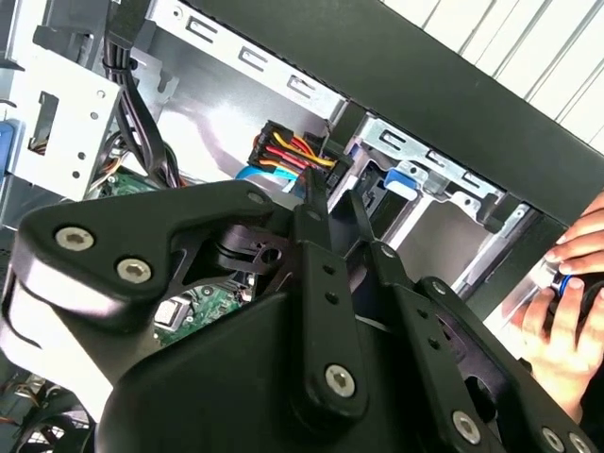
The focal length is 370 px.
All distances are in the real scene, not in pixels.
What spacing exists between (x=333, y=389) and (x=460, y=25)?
0.327m

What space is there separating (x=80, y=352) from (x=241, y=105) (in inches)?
11.15

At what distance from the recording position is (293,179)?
197 mm

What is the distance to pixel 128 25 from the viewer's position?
142 mm

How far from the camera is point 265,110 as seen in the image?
321mm

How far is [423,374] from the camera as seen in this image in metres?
0.076

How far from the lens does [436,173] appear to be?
18.7cm

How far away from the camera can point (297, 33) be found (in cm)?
14.3

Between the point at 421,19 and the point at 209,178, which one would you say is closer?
the point at 421,19

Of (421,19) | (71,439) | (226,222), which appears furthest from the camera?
(71,439)

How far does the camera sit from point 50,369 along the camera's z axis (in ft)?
0.237

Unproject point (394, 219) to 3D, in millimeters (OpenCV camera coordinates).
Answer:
(51, -3, 203)

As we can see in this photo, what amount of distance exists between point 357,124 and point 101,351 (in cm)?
13.3

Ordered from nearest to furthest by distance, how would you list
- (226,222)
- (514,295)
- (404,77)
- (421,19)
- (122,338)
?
(122,338), (226,222), (404,77), (421,19), (514,295)

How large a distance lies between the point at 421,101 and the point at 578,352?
0.373 meters

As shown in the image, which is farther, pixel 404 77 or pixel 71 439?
pixel 71 439

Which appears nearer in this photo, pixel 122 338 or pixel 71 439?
pixel 122 338

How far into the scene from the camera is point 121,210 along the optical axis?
8.0cm

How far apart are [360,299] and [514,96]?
113 millimetres

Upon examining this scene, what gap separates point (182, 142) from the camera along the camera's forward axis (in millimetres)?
329

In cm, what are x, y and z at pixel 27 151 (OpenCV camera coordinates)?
(-12.2, -3.3, 16.6)

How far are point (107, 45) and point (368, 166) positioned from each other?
0.139 meters

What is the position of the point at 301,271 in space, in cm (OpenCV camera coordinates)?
(0.0, 1.1, 9.0)
